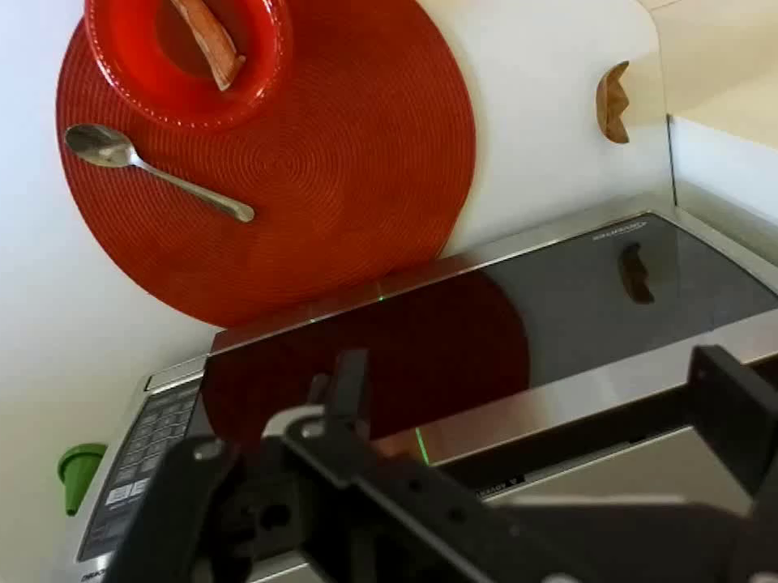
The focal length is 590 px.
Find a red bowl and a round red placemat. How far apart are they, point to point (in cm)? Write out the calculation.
Red bowl: pixel (147, 53), depth ≈ 48.5 cm
Round red placemat: pixel (348, 160), depth ≈ 56.8 cm
Difference across the image ≈ 16.9 cm
Depth difference = 56.8 - 48.5 = 8.3 cm
Straight-line distance = sqrt(difference across the image^2 + depth difference^2) = sqrt(16.9^2 + 8.3^2) = 18.8 cm
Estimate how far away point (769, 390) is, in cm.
13.0
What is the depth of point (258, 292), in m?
0.62
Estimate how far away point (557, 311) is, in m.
0.47
